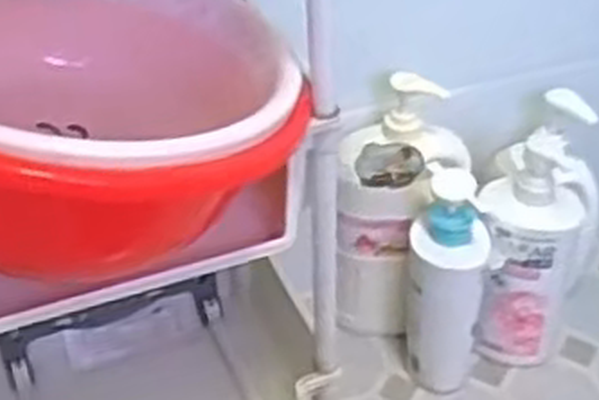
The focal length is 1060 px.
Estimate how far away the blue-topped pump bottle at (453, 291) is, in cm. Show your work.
Opposite edges: (453, 167), (443, 392)
True size ≈ 21.4 cm
Size in the image = √((453 − 443)² + (392 − 167)²) = 225 px
Distance = focal length × true size / size in the image = 1060 × 21.4 / 225 = 100.8 cm
